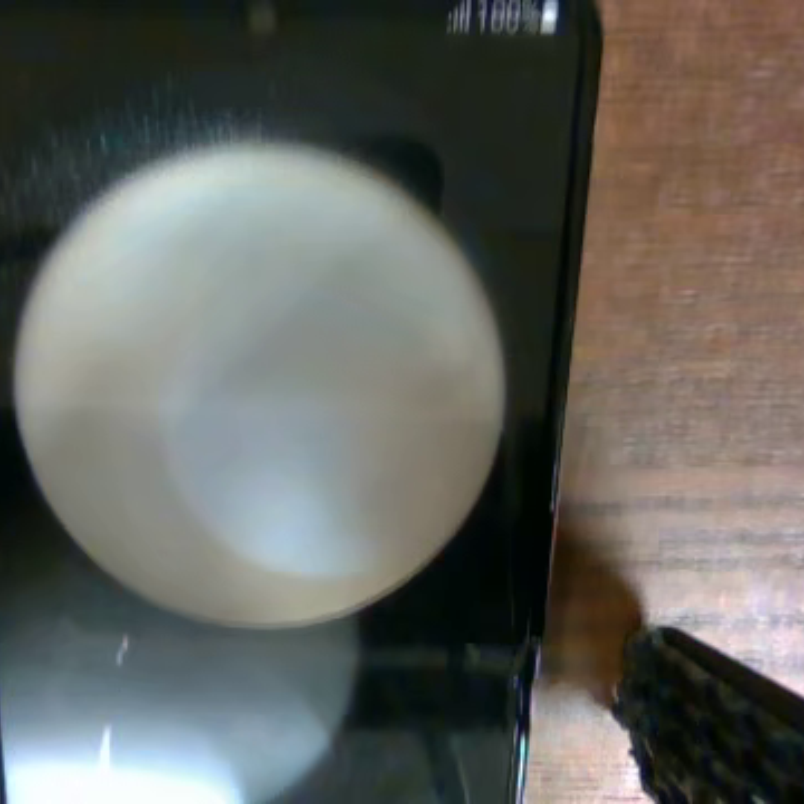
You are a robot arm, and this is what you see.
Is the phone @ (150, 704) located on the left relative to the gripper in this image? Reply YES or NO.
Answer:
YES.
